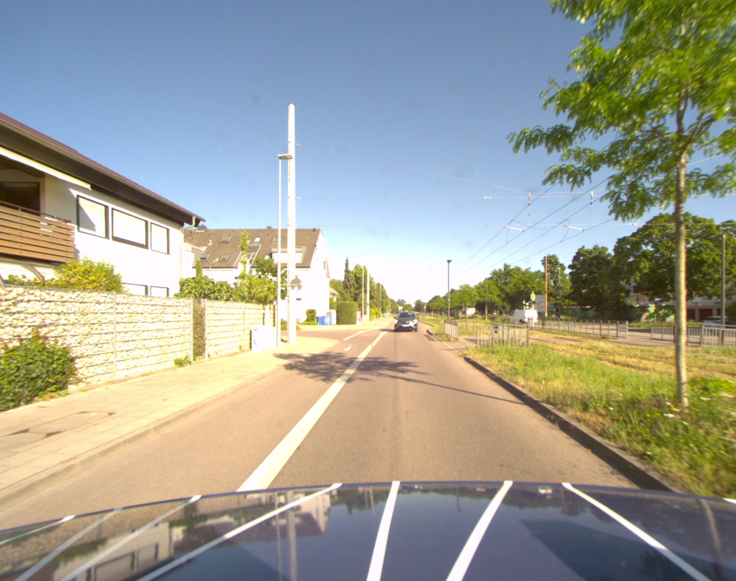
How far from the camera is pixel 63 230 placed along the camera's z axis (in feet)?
36.2

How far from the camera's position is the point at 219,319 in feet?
37.0

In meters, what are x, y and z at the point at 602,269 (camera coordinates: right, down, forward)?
(30.46, -2.73, 40.56)

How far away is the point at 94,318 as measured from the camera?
6.89 metres

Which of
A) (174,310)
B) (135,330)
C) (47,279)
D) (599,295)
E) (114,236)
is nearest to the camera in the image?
(135,330)

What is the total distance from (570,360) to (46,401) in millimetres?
11236

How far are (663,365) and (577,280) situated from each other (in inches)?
1718

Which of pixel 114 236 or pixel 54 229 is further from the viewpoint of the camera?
pixel 114 236

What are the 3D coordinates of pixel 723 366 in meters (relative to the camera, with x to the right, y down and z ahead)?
(9.54, 2.01, 7.90)

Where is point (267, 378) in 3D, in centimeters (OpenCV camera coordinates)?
(-249, 224, 852)

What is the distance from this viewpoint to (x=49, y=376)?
584cm

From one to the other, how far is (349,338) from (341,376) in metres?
12.4

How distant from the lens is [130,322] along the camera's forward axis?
7.72m

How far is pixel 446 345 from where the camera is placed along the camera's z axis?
14.9 metres

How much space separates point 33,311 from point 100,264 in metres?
7.07

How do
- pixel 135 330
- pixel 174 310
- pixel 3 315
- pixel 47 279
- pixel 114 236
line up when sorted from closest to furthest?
pixel 3 315, pixel 135 330, pixel 174 310, pixel 47 279, pixel 114 236

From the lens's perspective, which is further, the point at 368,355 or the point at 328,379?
the point at 368,355

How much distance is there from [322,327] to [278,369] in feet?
79.6

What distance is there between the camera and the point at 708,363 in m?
8.23

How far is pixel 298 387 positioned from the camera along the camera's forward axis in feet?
25.5

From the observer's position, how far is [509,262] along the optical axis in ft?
188

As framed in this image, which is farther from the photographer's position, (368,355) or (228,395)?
(368,355)

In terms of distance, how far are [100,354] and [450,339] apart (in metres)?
13.9
